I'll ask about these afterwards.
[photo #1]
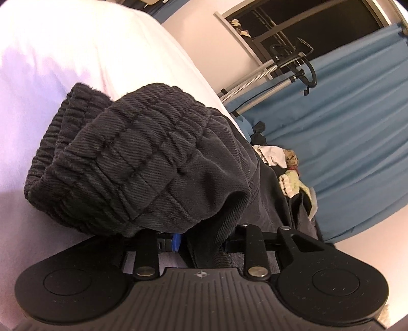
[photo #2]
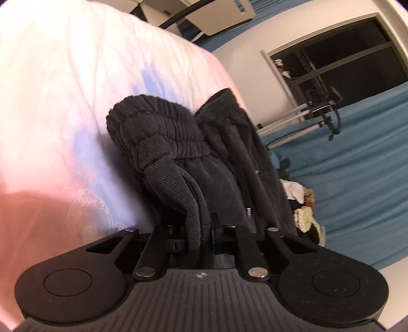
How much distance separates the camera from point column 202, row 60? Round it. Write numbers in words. seventeen inches
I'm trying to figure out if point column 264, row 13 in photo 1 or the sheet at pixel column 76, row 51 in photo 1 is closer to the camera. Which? the sheet at pixel column 76, row 51 in photo 1
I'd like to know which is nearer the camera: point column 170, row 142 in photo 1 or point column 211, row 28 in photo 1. point column 170, row 142 in photo 1
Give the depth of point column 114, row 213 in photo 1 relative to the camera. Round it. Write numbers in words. three inches
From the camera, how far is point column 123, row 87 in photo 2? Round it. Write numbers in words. seven inches
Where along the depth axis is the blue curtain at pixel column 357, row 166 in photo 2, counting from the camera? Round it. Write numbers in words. forty-seven inches
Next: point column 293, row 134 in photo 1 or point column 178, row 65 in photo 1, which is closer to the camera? point column 178, row 65 in photo 1
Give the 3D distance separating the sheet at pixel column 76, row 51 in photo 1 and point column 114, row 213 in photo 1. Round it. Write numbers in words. eight inches
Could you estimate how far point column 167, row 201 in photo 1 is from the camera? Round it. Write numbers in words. three inches
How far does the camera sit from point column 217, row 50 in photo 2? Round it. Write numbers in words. sixty-one inches
